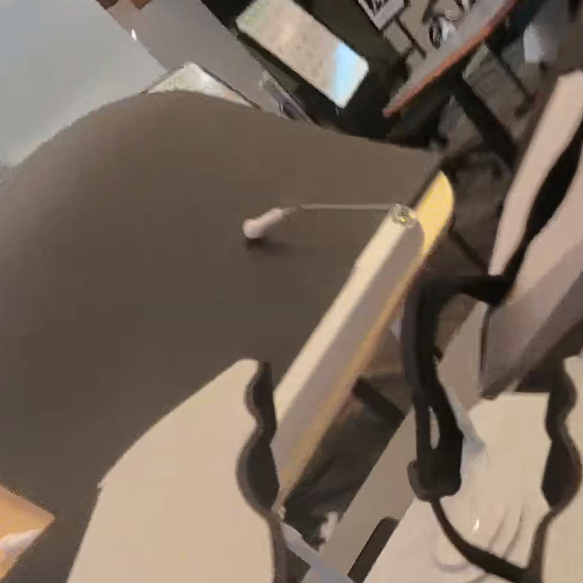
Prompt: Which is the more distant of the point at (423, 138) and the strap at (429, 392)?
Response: the point at (423, 138)

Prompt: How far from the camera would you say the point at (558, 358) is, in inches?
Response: 16.0 in

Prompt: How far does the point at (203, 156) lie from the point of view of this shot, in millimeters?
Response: 423 mm

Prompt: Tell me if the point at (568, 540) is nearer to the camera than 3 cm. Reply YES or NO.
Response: NO

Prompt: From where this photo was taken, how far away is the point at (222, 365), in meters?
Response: 0.301 m

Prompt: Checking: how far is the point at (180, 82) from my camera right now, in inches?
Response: 62.4 in

